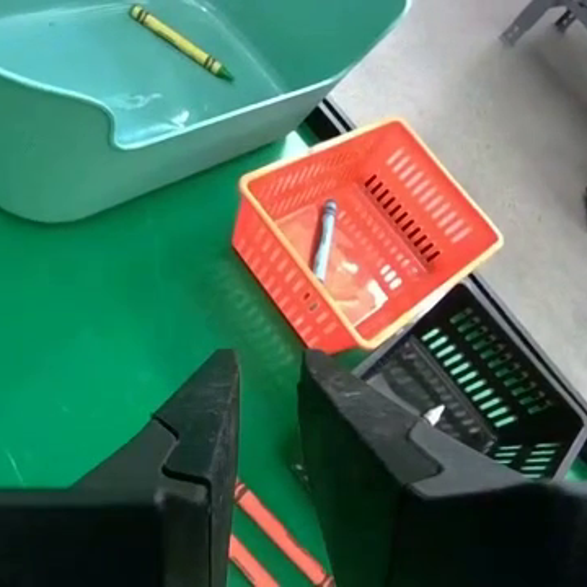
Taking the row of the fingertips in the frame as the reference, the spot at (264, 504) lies below it.
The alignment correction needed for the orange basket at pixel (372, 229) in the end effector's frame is 0.092 m to the right and 0.039 m down.
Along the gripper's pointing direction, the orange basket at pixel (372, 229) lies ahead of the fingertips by 0.277 m.
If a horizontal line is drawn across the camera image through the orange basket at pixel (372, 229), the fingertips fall below it.
